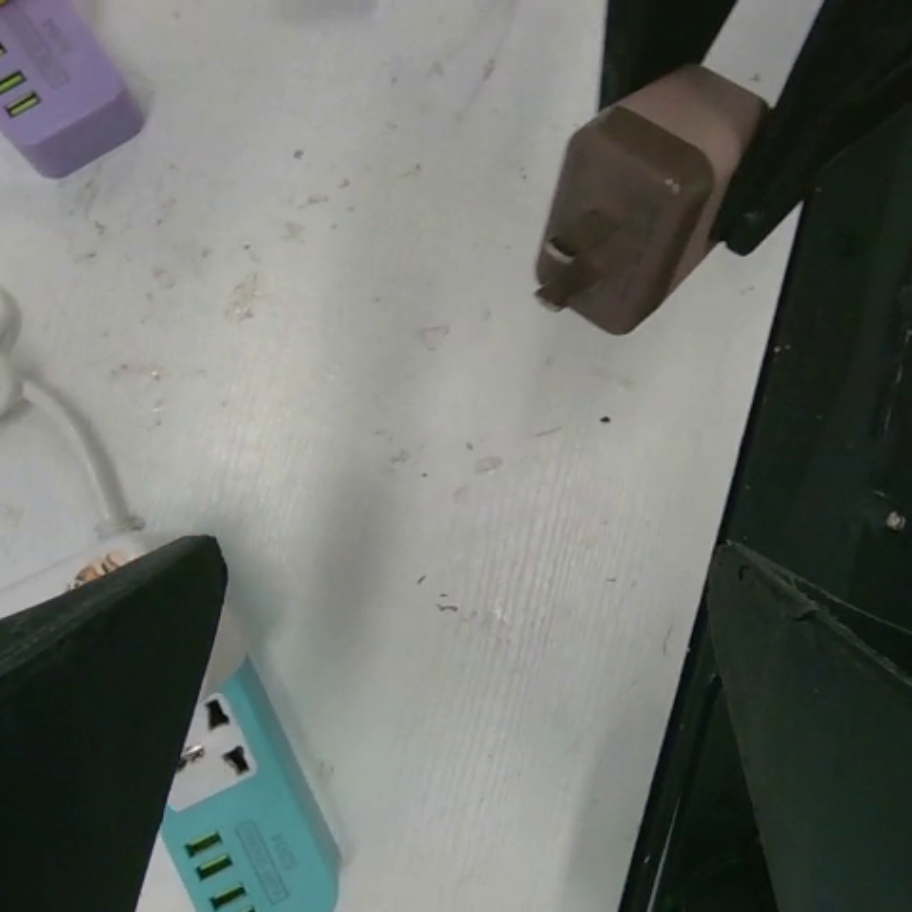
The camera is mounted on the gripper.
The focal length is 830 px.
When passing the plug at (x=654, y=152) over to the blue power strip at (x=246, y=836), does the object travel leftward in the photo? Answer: Yes
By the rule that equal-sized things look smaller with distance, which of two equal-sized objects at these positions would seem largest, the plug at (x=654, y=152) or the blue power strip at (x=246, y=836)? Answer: The plug
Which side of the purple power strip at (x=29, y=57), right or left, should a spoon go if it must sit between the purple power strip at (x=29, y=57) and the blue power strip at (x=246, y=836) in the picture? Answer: Right
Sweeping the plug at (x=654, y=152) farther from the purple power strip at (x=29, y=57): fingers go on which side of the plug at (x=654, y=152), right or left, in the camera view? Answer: Left
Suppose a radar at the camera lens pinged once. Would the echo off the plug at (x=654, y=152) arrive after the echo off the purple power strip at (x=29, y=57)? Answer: No
